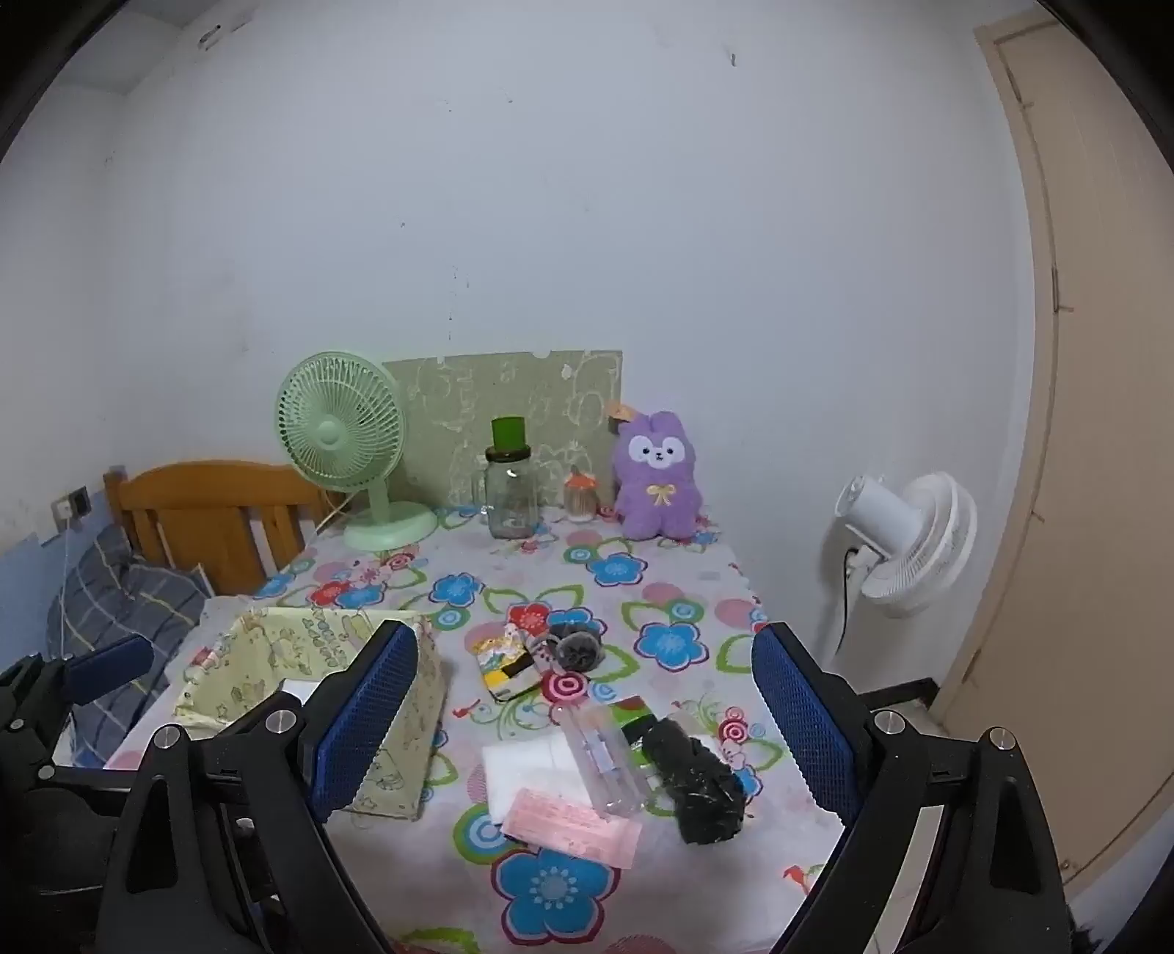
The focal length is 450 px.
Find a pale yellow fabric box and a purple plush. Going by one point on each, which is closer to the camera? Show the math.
Pale yellow fabric box: pixel (241, 683), depth ≈ 30.5 cm
Purple plush: pixel (657, 478), depth ≈ 69.9 cm
Compare the depths: 30.5 < 69.9
Closer: pale yellow fabric box
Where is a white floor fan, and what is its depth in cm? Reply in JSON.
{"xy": [910, 544], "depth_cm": 64.5}
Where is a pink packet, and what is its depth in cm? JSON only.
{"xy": [571, 819], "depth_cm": 25.9}
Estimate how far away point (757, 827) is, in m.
0.252
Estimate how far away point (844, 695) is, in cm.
7.5
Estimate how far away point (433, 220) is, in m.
0.657
